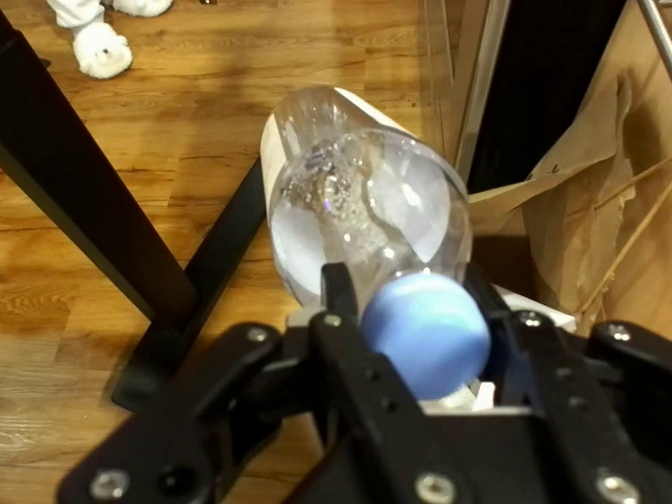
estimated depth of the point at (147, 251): 697 millimeters
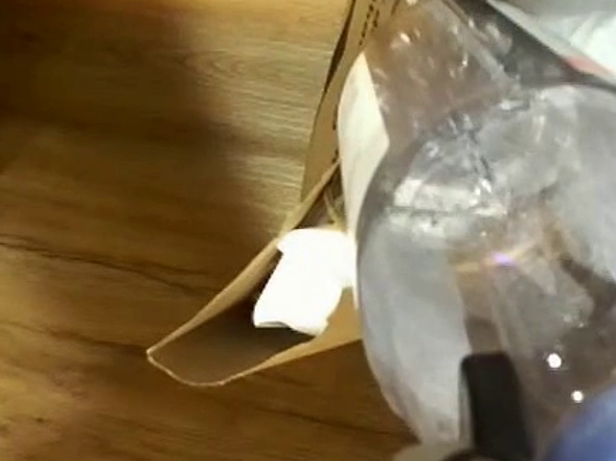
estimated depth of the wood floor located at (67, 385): 861 millimeters
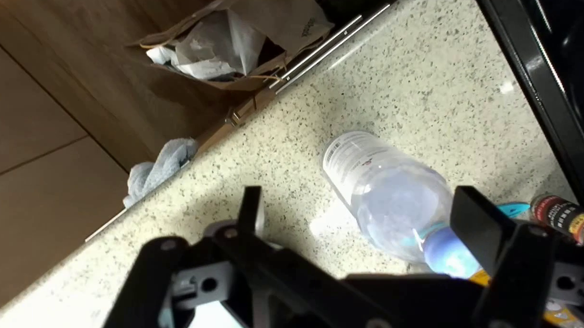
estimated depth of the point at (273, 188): 456 millimeters
